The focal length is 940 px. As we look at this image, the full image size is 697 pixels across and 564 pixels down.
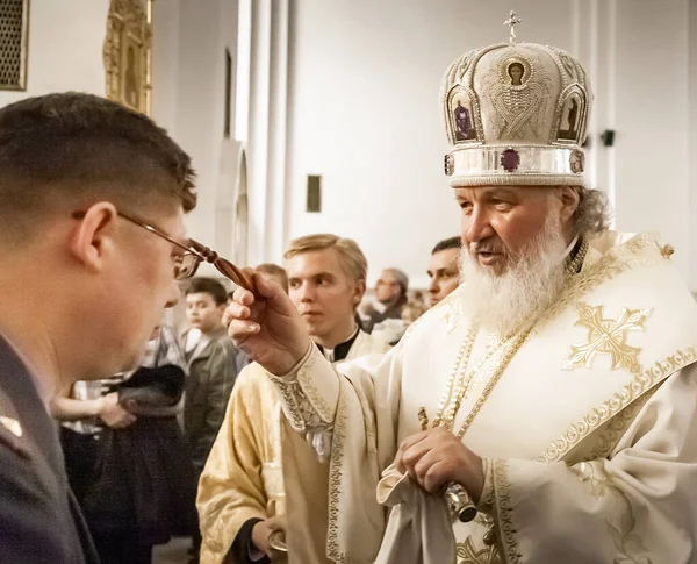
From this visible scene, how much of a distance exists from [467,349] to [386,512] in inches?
20.6

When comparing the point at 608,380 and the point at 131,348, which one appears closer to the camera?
the point at 131,348

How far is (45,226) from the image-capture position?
3.69ft

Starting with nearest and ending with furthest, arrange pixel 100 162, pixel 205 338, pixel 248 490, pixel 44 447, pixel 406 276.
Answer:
pixel 44 447 < pixel 100 162 < pixel 248 490 < pixel 205 338 < pixel 406 276

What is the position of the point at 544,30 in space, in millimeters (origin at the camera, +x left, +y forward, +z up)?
(-1703, 8211, 2184)

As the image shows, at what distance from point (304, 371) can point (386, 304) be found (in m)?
5.26

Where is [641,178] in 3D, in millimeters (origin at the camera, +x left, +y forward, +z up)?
(-2548, 8195, 898)

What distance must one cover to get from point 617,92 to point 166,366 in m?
5.88

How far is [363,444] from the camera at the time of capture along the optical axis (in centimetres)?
255

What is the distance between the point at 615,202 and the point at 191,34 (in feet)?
15.1

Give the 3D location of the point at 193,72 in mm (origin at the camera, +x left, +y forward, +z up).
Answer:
(788, 4797, 1063)

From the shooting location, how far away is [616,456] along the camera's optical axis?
7.59ft

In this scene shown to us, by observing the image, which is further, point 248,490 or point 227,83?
point 227,83

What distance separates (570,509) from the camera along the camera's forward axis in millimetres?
2197

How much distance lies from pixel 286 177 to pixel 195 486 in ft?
15.9

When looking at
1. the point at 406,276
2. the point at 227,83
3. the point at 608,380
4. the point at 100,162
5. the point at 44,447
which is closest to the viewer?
the point at 44,447

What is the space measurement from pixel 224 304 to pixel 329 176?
13.1 feet

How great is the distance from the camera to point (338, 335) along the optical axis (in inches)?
150

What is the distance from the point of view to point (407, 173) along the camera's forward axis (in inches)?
325

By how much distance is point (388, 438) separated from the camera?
264cm

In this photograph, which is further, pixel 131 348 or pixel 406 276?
pixel 406 276

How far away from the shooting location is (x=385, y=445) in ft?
8.61

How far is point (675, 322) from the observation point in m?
2.45
